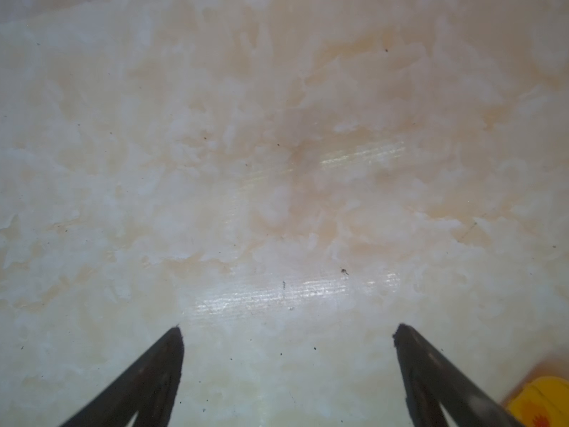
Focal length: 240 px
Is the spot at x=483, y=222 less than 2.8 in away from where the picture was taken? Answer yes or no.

no

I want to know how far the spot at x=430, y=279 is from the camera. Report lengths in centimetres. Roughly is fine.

17 cm.

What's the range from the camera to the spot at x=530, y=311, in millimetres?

The spot at x=530, y=311 sits about 169 mm away.

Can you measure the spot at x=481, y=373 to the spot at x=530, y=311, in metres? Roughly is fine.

~0.06 m

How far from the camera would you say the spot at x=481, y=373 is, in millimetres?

182 mm or so.

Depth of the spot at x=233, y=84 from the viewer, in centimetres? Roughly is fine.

That's 16 cm.

